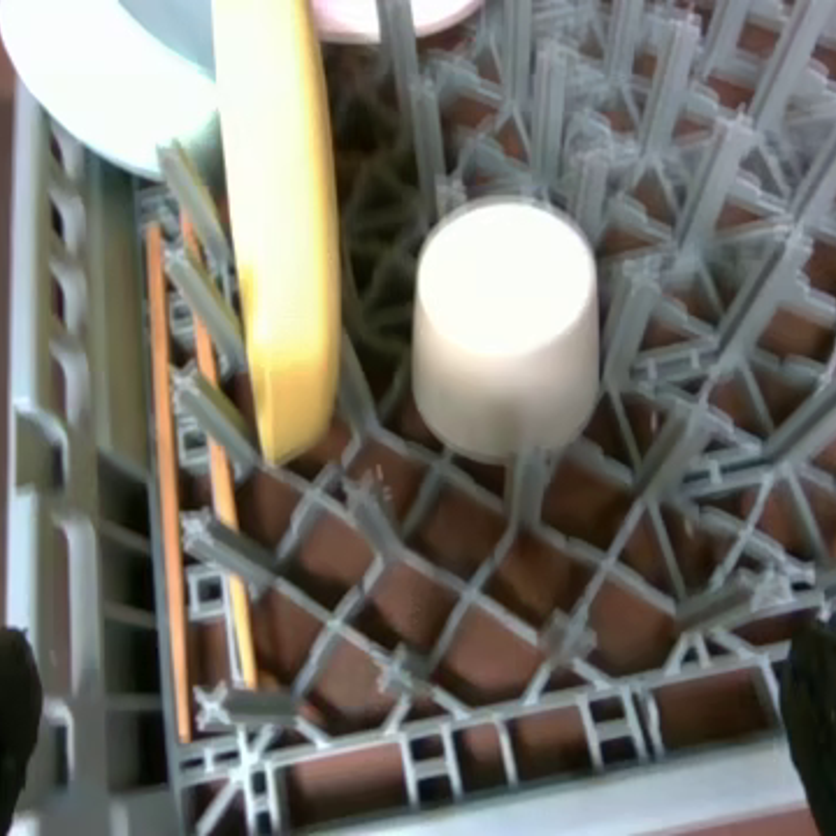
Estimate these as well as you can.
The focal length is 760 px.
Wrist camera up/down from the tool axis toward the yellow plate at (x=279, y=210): up
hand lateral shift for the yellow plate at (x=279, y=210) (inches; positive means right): -1.1
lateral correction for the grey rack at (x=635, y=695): right
